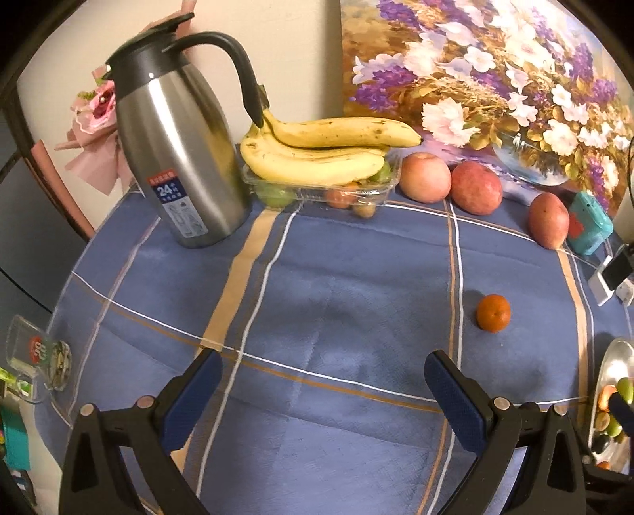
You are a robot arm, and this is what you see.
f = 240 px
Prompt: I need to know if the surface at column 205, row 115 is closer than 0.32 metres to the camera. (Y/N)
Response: Y

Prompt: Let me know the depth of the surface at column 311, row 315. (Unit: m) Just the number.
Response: 0.223

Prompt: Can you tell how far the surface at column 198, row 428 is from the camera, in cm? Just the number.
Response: 17.0

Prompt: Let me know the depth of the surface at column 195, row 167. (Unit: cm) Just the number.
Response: 20.4

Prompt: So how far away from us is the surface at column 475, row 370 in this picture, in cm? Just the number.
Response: 18.0

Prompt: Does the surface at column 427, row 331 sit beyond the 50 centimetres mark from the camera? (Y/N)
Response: N

